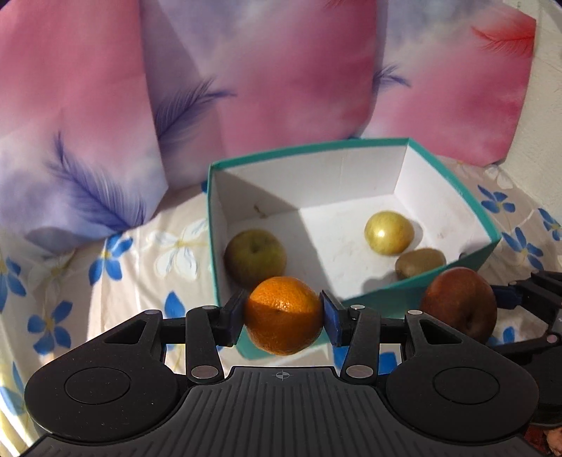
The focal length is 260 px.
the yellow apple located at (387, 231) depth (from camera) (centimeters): 29.5
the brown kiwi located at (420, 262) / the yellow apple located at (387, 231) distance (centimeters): 5.5
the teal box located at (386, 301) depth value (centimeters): 19.8
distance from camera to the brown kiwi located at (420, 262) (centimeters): 28.1
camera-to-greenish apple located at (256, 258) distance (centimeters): 27.0
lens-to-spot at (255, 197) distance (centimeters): 35.6
